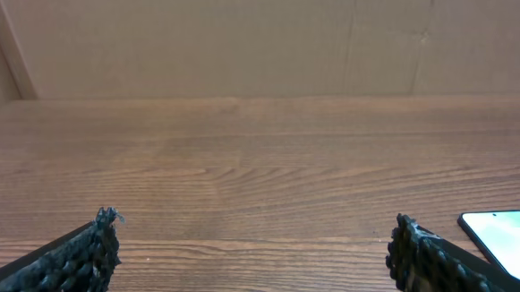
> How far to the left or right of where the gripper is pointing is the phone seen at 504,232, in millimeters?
Relative to the jaws, the side-to-side position of the phone seen at 504,232 is 250 millimeters to the right.
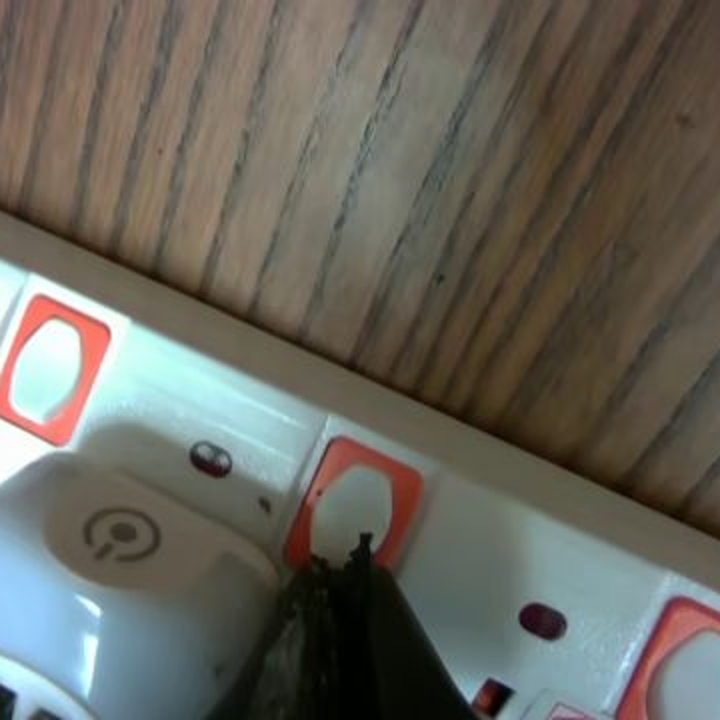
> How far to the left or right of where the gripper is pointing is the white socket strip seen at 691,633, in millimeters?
Relative to the jaws, the side-to-side position of the white socket strip seen at 691,633 is 48 millimeters to the right.
